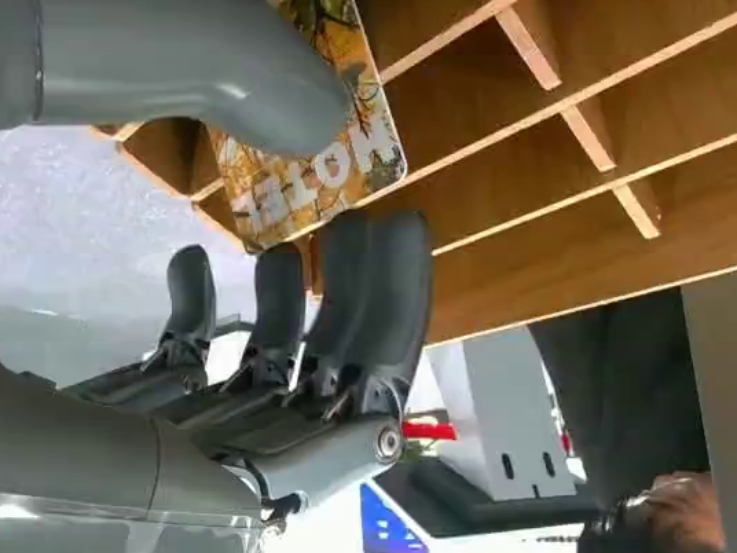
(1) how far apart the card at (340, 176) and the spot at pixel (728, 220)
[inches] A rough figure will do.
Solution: 4
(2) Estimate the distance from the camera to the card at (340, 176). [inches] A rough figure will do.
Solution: 5
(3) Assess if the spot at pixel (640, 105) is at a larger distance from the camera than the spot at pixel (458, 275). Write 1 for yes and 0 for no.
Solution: 0
